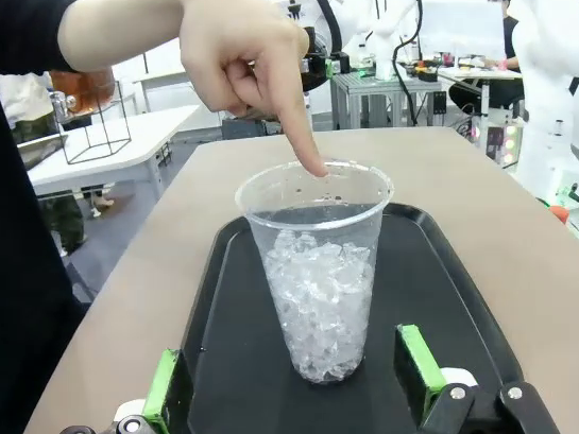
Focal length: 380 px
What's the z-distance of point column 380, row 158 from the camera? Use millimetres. Approximately 690 millimetres.
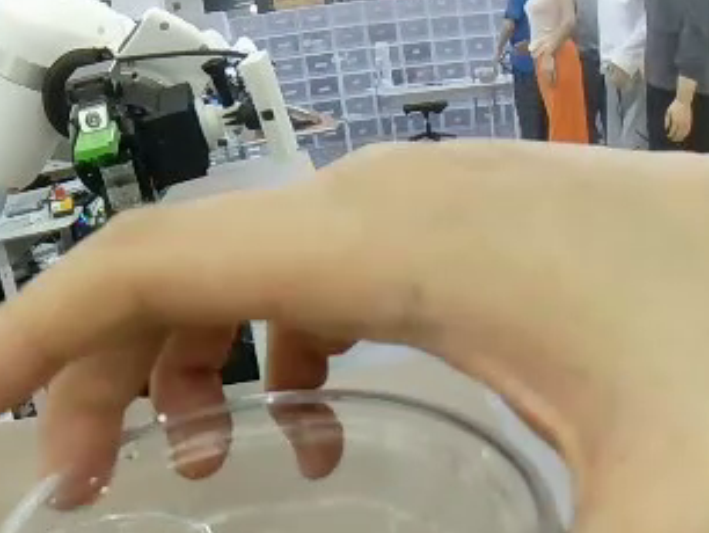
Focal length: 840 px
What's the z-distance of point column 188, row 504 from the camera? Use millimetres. Approximately 157 millimetres.
